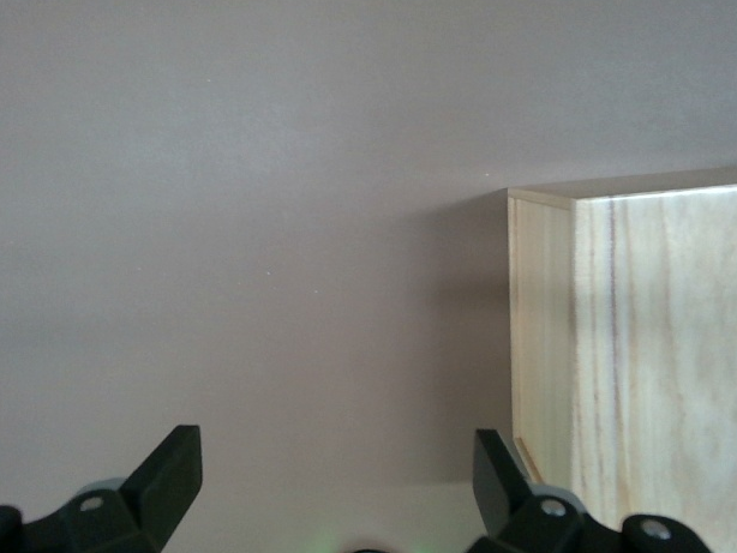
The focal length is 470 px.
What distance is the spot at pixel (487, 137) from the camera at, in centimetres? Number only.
55.6
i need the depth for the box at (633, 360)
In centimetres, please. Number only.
38.6
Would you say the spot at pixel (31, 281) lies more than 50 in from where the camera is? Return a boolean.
false
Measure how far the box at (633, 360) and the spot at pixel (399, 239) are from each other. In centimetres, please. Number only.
29.6
